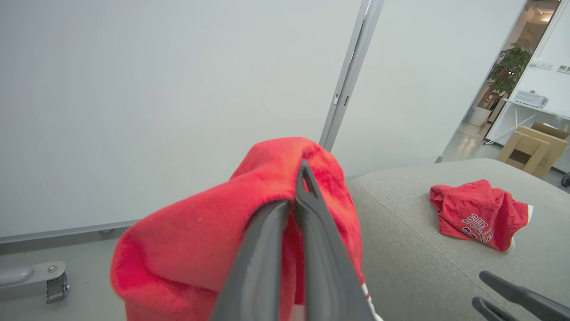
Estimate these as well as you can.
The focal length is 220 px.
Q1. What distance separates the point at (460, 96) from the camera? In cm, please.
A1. 112.0 centimeters

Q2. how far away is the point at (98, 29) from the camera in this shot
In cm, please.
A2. 38.2 centimeters

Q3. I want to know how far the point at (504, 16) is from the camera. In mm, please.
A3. 964 millimeters

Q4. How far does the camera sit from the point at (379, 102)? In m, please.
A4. 0.853 meters

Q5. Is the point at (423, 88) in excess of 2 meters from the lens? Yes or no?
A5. no

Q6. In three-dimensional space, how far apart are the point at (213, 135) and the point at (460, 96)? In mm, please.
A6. 1263 millimeters

